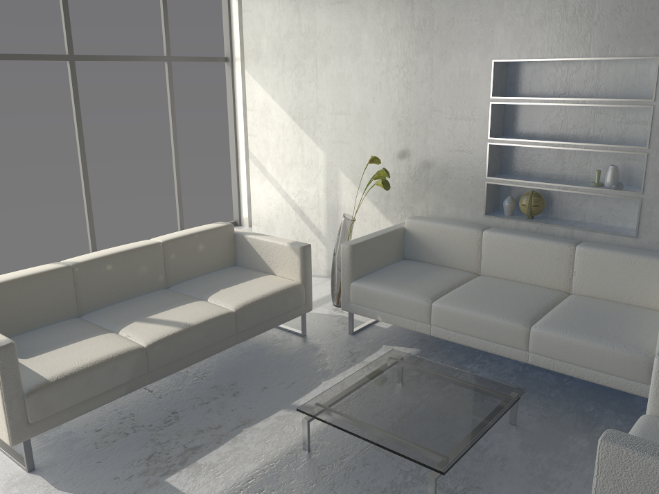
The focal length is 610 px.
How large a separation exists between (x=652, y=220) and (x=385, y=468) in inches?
80.9

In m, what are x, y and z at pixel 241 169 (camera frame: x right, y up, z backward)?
(-0.93, 0.82, -6.52)

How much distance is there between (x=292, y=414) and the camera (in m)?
3.01

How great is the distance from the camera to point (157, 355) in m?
2.98

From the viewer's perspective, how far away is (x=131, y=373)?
288 centimetres

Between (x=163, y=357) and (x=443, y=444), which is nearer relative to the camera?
(x=443, y=444)

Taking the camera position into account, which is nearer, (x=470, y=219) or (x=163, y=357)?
(x=163, y=357)

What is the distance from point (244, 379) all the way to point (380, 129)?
206cm

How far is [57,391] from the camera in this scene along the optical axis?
2603 millimetres

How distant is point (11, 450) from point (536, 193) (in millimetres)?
3203

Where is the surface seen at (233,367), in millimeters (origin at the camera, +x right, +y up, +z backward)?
(-543, -684, -3495)

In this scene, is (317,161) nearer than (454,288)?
No

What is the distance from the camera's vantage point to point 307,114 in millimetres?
4801

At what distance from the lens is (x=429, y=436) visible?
2483 mm

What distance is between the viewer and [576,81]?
12.1ft

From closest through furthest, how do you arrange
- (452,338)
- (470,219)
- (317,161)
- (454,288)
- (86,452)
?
(86,452) < (452,338) < (454,288) < (470,219) < (317,161)

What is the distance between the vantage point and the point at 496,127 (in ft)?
12.9

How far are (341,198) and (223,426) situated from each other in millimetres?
2301

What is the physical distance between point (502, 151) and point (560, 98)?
1.95ft

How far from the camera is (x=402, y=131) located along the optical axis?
14.1 feet

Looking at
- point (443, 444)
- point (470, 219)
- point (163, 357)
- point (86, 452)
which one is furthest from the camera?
point (470, 219)

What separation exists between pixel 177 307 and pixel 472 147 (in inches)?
82.9

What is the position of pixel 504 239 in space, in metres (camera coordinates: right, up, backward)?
(1.06, 0.05, -3.72)
